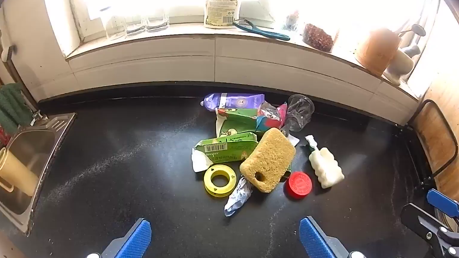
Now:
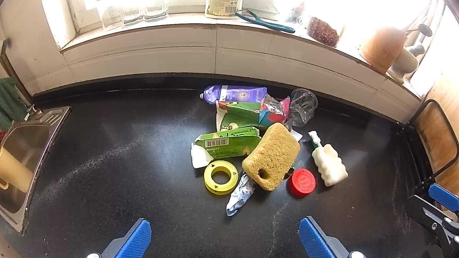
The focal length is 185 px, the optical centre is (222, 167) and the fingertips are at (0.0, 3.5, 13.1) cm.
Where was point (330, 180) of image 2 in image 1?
[326, 182]
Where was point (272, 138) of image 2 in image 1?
[268, 142]
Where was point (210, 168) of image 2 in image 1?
[209, 172]
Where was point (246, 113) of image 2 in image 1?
[244, 119]
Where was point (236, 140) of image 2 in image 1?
[235, 145]
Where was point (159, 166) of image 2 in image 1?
[161, 170]
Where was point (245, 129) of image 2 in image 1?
[243, 134]
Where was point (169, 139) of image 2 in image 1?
[170, 145]
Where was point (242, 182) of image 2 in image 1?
[240, 185]
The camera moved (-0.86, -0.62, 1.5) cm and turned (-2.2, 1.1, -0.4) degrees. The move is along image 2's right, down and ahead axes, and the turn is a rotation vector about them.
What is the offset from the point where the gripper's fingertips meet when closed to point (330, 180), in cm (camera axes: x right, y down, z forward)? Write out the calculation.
Match in image 1: (326, 182)
Lens distortion: too large to triangulate
Depth by eye ≈ 30.4 cm
Right of the camera ≈ 20.1 cm
Down from the camera ≈ 2.4 cm
From the fingertips = (right, down, depth) − fingertips = (20.1, 2.4, 30.4) − (0.0, 3.5, 13.1) = (20.1, -1.1, 17.3) cm
Would the fingertips close on that exact spot? no
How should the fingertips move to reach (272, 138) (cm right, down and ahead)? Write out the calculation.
Match in image 1: (268, 142)
Lens distortion: small
Without the rotation = (268, 142) rotated by (2.2, -1.1, 0.4) degrees = (265, 135)
Shift in x = 265 − 272 = -7 px, too small to triangulate
Depth by eye ≈ 28.1 cm
Right of the camera ≈ 7.9 cm
Down from the camera ≈ -4.6 cm
From the fingertips = (right, down, depth) − fingertips = (7.9, -4.6, 28.1) − (0.0, 3.5, 13.1) = (7.9, -8.1, 15.0) cm
Would the fingertips close on that exact spot? no
